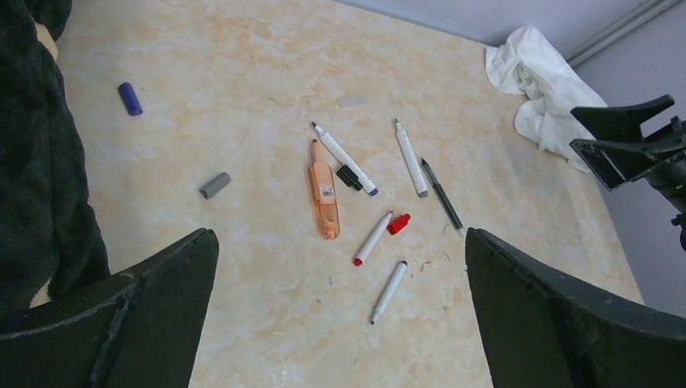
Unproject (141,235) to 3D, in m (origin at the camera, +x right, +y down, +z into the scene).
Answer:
(-0.174, 0.035, 0.368)

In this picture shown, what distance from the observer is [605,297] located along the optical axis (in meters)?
0.089

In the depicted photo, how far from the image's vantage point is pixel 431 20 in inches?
28.22

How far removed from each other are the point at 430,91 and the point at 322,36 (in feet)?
0.607

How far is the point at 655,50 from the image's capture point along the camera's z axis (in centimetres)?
78.9

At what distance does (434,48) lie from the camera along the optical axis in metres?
0.689

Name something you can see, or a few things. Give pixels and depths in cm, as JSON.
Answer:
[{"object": "thin dark pen", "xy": [441, 195], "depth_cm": 56.6}, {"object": "red cap", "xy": [398, 224], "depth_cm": 50.5}, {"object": "orange highlighter", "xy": [323, 202], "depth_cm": 46.1}, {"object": "grey cap", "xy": [215, 185], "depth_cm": 41.1}]

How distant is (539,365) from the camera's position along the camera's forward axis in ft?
0.308

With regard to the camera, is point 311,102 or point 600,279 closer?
point 311,102

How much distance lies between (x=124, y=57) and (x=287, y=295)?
0.284m

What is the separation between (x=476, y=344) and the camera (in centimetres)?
51.3

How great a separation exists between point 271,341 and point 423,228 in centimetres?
23.6

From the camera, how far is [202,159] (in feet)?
1.379

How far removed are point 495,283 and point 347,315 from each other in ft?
1.108

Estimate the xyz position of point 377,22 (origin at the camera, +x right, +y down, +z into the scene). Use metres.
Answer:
(0.051, -0.258, 0.639)

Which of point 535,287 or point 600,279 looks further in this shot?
point 600,279

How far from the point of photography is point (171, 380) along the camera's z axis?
11.2 cm

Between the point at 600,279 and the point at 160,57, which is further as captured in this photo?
the point at 600,279
